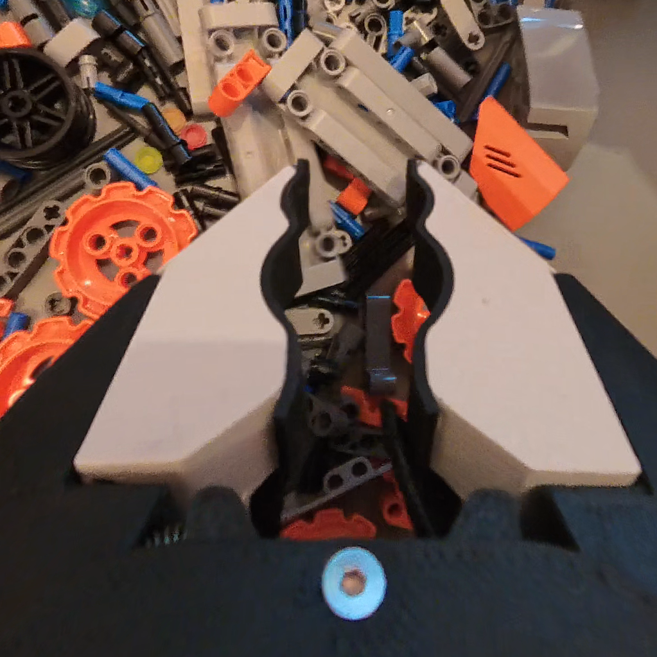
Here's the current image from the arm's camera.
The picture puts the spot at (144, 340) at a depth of 8.4 cm.
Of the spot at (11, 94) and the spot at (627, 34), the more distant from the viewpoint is the spot at (627, 34).
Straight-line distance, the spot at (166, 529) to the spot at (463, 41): 16.4 cm.
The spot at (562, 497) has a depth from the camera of 6.4 cm.
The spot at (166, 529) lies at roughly 6.9 cm from the camera.
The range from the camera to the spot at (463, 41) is 15.8 cm.
